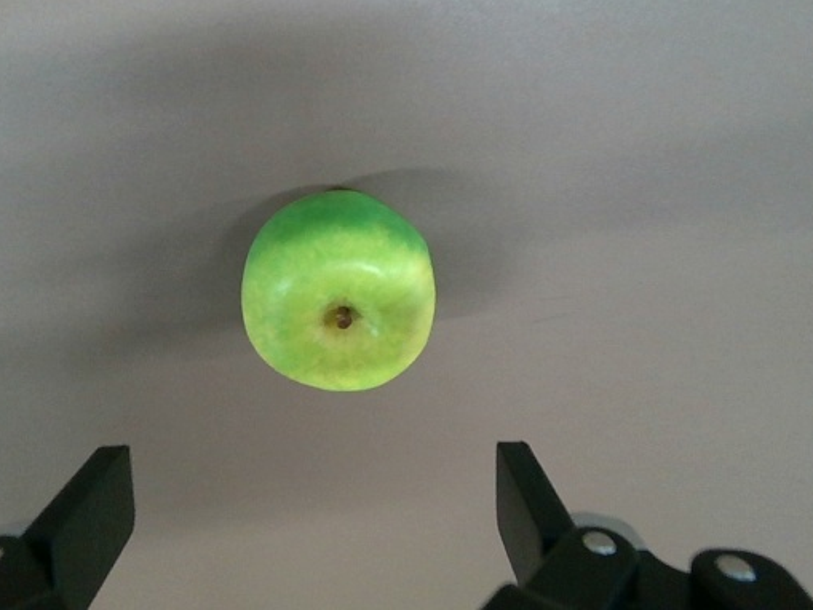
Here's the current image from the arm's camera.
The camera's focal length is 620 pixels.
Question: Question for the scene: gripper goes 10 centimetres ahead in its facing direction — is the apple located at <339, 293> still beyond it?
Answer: no

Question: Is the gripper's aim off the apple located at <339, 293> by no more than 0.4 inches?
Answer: no

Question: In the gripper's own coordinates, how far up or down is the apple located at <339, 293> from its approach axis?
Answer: 2.7 centimetres up

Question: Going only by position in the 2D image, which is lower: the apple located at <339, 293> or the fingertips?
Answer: the fingertips

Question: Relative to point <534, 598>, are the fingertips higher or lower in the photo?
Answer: higher

